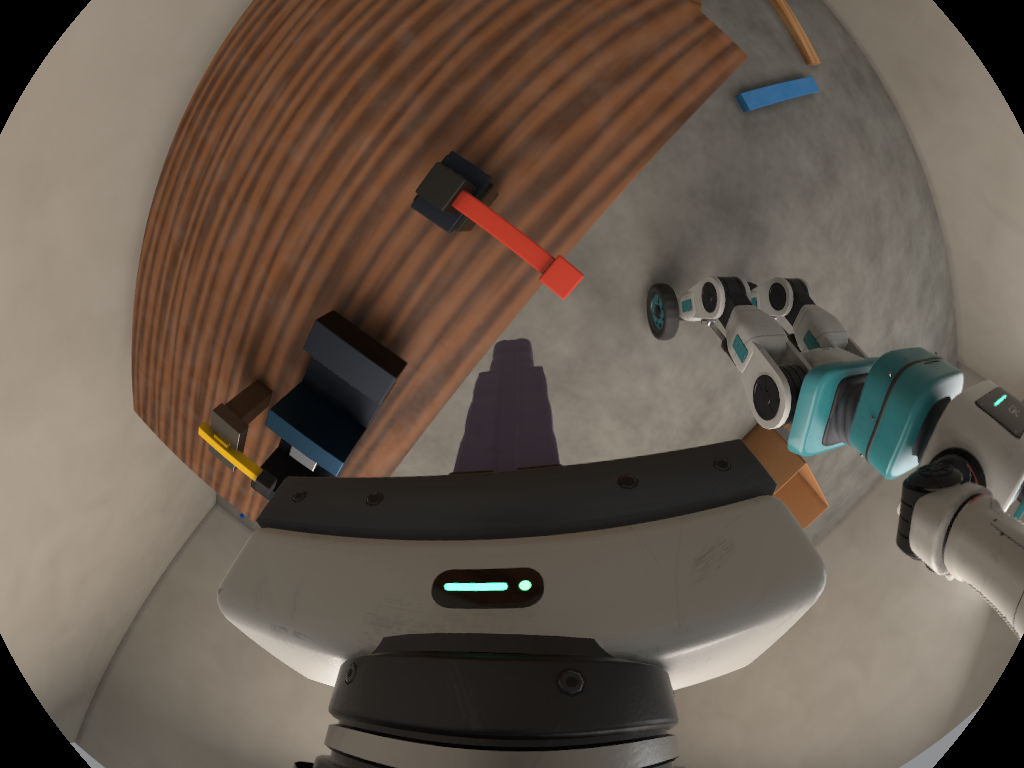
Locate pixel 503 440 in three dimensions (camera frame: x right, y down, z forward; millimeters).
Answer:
(-3, 18, 110)

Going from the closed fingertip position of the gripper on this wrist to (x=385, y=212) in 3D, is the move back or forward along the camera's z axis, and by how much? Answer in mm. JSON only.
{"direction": "forward", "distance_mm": 181}

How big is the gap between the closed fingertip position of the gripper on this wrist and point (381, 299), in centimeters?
31.2

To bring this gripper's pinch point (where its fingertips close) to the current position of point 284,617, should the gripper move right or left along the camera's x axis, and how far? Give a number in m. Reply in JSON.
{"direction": "left", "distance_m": 0.044}

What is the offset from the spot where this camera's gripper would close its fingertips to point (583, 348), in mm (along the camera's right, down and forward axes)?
(280, -124, 1121)

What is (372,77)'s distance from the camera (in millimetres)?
300

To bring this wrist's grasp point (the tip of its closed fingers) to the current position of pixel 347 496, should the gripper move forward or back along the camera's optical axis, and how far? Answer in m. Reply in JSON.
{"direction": "back", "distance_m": 0.132}

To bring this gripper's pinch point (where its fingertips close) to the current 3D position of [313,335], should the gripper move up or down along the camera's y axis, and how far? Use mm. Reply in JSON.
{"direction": "up", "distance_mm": 45}

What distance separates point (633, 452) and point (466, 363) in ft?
4.250

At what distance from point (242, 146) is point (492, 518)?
0.630 metres

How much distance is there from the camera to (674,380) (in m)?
1.379

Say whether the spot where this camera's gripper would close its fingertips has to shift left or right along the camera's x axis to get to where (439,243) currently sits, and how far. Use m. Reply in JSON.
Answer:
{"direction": "left", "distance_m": 0.094}

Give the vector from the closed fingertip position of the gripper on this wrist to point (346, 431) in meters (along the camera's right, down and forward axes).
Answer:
(-0.244, 0.086, 0.253)

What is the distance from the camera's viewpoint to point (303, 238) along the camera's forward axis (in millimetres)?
399

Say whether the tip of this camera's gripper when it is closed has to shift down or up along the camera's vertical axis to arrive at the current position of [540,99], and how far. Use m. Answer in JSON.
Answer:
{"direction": "up", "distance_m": 0.336}

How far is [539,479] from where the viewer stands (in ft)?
0.247

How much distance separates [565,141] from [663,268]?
0.986m

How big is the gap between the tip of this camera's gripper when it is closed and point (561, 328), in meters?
1.122

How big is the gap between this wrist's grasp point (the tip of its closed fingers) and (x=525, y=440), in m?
0.106

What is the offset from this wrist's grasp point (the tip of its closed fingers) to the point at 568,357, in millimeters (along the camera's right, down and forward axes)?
(222, -89, 1139)
